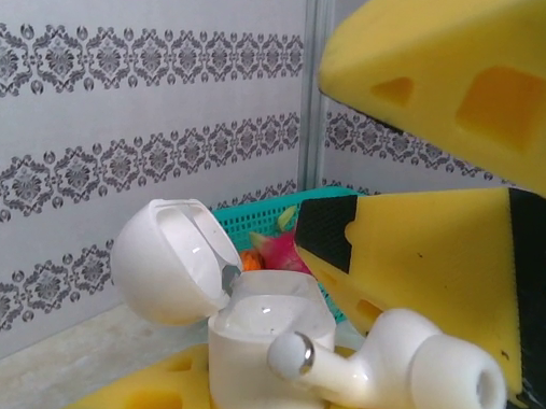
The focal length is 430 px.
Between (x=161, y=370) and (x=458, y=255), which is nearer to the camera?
(x=161, y=370)

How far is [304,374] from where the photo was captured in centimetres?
6.0

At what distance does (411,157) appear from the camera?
72.7cm

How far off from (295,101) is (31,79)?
1.520 ft

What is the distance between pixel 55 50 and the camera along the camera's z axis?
465 mm

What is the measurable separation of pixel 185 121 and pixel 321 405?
593 millimetres

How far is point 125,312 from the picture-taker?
589 mm

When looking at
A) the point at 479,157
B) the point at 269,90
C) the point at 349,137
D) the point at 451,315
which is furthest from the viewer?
the point at 349,137

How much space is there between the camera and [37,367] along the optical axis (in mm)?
484

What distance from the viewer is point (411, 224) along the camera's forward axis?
112 millimetres

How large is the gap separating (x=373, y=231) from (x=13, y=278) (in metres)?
0.508

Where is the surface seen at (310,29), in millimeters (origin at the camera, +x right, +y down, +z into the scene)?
(67, -311, 763)

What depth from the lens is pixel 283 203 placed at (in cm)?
73.9

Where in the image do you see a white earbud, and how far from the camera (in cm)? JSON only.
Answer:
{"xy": [393, 369], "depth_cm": 5.8}

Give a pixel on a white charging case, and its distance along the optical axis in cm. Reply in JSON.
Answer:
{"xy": [254, 388], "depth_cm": 6.2}

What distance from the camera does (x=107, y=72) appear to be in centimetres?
51.6

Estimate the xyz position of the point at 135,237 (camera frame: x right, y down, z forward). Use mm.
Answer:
(-21, 5, 63)

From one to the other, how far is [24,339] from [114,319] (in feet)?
0.363

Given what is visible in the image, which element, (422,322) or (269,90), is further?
(269,90)
